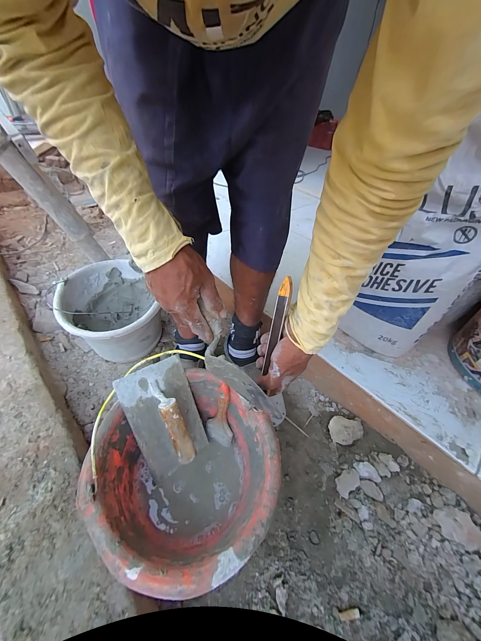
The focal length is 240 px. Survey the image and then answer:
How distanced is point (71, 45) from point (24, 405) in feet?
1.866

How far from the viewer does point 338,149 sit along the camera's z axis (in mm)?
244

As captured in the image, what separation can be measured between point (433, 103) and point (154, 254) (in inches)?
10.78

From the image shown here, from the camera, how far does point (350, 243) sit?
0.875 ft

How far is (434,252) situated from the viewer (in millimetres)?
429

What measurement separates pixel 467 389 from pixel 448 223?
401 mm

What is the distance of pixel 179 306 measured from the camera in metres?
0.307

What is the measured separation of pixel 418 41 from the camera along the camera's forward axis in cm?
14.2

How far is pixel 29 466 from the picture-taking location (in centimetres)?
41.4

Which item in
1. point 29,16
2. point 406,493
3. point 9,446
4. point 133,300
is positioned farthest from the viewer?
point 133,300

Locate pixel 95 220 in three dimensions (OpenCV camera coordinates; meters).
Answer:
(-0.758, -0.526, 1.255)

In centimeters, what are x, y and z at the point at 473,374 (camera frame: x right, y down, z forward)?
(53.9, 12.5, 55.5)

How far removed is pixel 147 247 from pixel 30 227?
125.1 centimetres

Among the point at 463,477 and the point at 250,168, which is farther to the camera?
the point at 463,477

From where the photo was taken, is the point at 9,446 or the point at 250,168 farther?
the point at 9,446

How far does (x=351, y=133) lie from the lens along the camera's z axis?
0.224 meters

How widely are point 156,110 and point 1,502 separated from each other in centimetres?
64.1

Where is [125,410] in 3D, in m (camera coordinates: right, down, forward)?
(-0.196, 0.154, 0.410)

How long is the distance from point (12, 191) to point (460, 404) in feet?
7.053

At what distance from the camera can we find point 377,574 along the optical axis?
43.0 centimetres

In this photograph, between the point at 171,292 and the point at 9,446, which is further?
the point at 9,446

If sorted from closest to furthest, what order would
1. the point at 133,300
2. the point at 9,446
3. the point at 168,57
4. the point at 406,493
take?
the point at 168,57 < the point at 9,446 < the point at 406,493 < the point at 133,300

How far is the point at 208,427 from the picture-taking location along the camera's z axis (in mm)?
510
